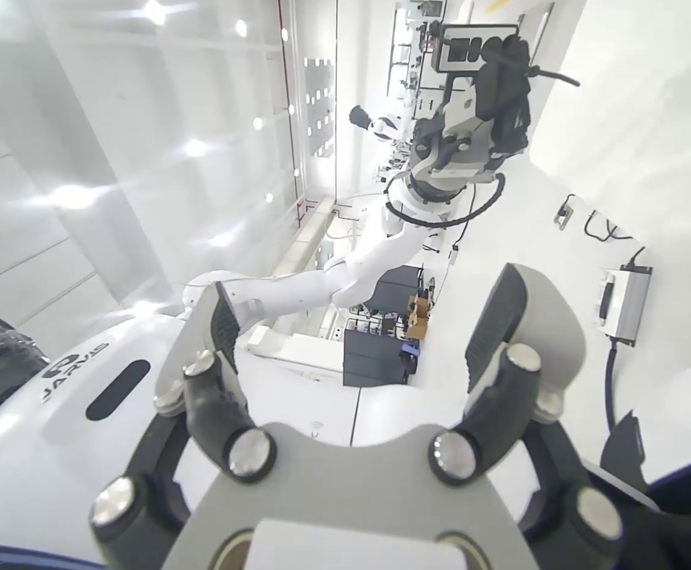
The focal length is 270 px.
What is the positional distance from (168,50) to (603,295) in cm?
576.0

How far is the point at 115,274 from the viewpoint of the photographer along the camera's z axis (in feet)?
14.350

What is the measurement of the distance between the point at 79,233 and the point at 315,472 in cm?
537.5

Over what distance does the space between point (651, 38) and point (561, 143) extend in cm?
15.2

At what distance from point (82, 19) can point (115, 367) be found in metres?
4.957

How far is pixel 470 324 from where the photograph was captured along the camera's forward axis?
2.635m

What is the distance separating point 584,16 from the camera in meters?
0.374

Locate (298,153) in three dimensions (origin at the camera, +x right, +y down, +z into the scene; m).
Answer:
(-1.240, -3.554, 6.998)

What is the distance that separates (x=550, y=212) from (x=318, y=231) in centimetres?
605.5

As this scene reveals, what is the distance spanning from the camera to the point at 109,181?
3.745 m

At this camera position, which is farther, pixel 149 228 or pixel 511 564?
pixel 149 228

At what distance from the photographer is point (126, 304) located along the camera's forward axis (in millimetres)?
4640

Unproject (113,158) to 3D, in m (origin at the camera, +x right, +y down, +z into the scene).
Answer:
(-3.065, -1.703, 3.591)

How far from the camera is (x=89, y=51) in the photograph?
3094 mm

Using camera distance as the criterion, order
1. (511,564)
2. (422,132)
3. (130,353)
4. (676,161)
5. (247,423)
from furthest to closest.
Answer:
(130,353), (676,161), (422,132), (247,423), (511,564)

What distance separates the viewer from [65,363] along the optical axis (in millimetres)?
329

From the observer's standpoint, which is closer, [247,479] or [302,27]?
[247,479]

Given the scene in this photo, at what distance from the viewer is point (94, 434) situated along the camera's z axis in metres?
0.291

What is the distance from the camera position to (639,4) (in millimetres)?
275

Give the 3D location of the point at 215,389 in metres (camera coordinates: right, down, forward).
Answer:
(-0.035, 0.028, 0.078)

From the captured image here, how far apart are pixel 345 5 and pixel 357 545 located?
765.1cm

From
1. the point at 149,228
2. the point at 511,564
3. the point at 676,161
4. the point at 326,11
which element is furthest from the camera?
the point at 326,11

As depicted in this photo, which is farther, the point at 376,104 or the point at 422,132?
the point at 376,104
